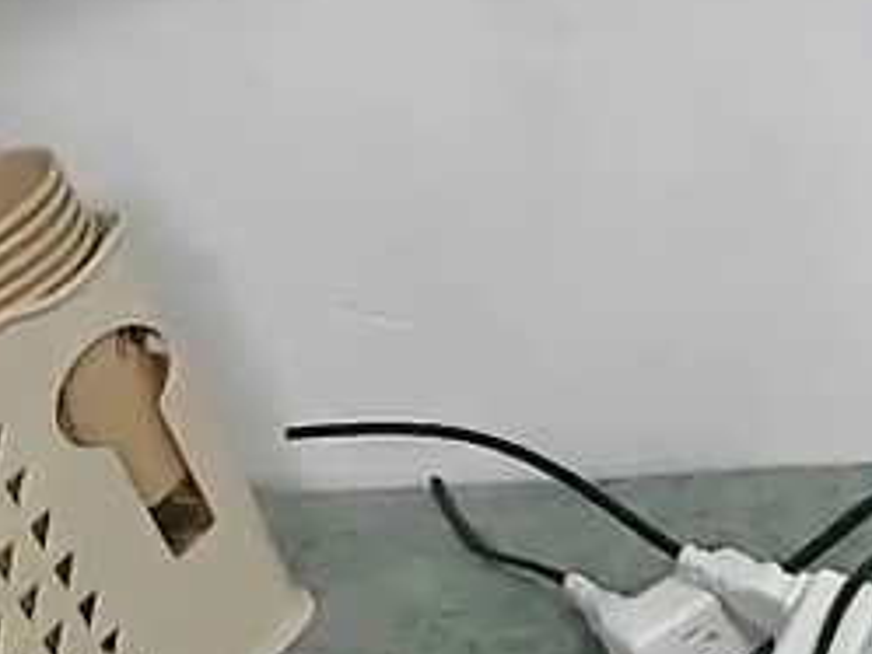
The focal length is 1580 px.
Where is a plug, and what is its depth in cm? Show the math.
Pixel: (670, 638)
Endpoints: (606, 653), (701, 587)
Apparent span = sqrt((701 - 606)**2 + (653 - 587)**2) = 116 px
Actual span ~ 3.3 cm
Depth = focal length * actual span / apparent span = 1580 * 3.3 / 116 = 44.9 cm
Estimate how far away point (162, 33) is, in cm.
52.6
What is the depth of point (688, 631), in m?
0.447
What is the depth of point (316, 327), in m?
0.582
